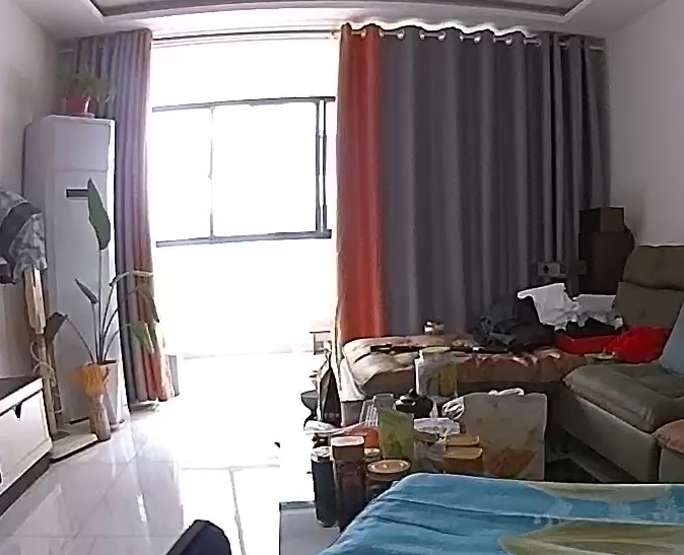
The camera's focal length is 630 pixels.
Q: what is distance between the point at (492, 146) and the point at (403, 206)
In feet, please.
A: 2.2 ft
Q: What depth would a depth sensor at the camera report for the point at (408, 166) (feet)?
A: 12.2 ft
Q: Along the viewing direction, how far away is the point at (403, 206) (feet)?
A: 12.2 ft
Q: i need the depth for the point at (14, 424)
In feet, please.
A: 7.6 ft
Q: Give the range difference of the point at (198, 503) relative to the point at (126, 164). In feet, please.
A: -4.2 ft
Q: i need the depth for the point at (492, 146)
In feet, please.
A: 12.3 ft
